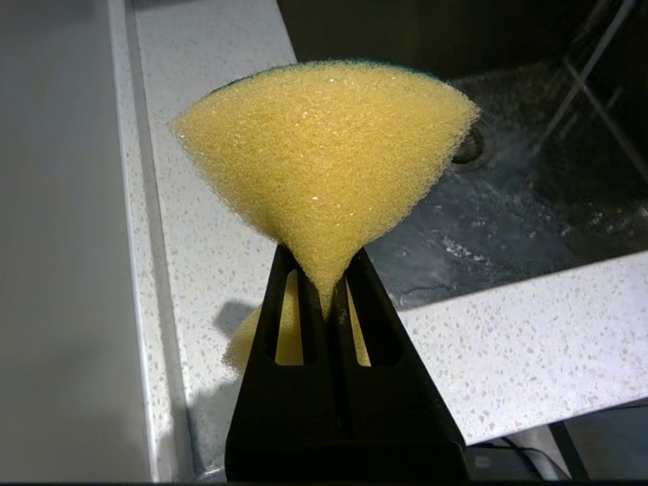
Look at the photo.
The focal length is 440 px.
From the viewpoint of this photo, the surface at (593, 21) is 680 mm away.
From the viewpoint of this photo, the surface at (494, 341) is 336 mm away.
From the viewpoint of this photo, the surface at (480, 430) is 310 mm away.
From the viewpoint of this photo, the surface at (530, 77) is 763 mm away.
